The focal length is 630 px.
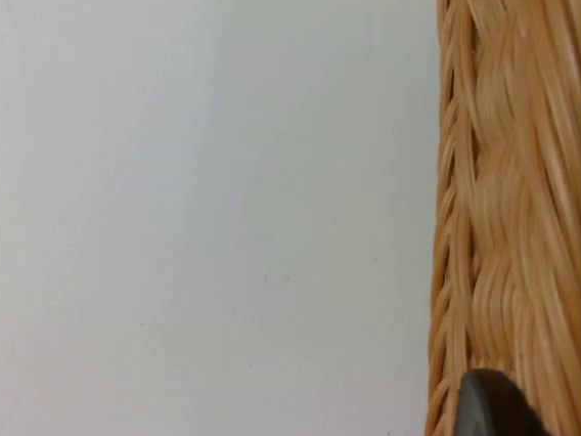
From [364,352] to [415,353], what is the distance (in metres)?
0.018

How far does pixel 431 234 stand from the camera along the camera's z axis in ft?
0.692

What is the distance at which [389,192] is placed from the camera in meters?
0.210

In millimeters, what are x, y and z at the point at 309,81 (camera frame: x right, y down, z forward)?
(6, -45, 210)

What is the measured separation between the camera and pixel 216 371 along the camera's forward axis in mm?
189

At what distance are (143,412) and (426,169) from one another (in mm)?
119

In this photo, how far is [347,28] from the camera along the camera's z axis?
21.5 cm

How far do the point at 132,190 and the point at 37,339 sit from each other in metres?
0.050

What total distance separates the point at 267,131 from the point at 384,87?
0.044 metres

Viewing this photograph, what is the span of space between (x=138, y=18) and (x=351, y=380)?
0.132 metres

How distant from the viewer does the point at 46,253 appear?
184 mm

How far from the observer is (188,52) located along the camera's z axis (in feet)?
0.663

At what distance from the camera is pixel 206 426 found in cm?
18.6

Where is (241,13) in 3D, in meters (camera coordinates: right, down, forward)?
(-0.016, -0.066, 0.208)

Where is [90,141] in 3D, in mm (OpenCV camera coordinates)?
(-60, -23, 191)

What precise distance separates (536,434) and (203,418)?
0.120 m

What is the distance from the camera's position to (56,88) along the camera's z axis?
191 mm

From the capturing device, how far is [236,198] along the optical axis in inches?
7.82
